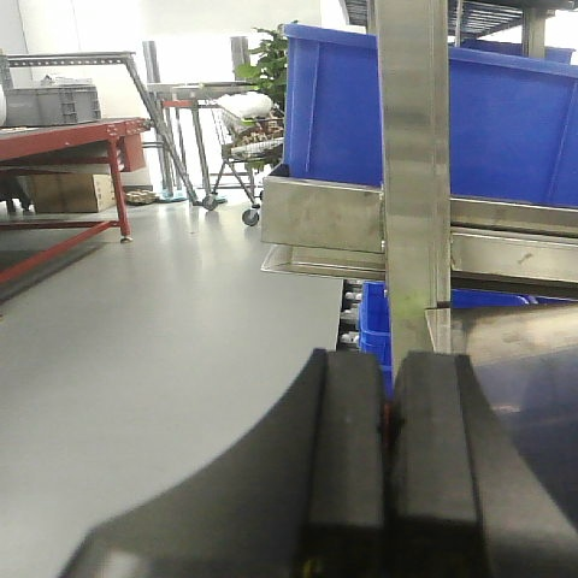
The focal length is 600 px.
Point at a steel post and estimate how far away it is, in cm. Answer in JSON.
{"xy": [416, 169], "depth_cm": 54.2}
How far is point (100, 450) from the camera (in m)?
1.44
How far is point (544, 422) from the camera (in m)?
0.37
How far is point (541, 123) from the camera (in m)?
0.66
